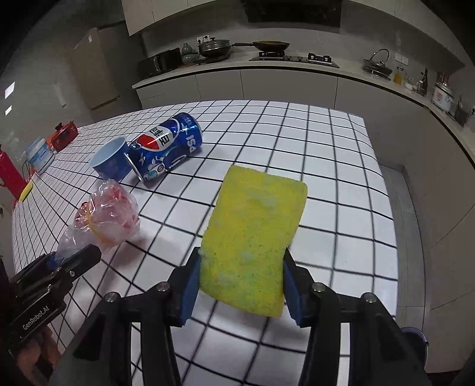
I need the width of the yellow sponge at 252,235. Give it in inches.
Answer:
2.1in
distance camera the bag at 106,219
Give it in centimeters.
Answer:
12.9cm
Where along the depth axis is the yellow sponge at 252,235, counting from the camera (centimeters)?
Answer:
11.1cm
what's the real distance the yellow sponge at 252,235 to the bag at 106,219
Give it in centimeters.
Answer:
12.6cm
